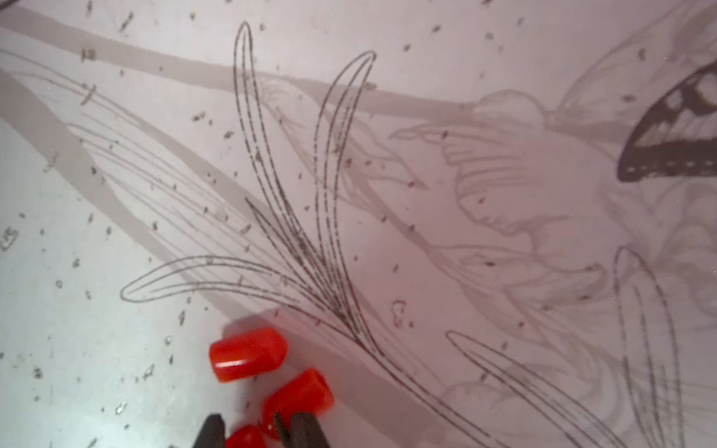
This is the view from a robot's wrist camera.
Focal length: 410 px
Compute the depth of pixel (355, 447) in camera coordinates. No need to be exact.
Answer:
108 mm
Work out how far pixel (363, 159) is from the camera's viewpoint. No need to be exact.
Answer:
101 mm
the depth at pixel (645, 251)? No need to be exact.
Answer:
110 mm
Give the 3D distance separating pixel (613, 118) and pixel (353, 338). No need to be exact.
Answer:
74 mm
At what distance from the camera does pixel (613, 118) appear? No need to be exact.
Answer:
107 mm
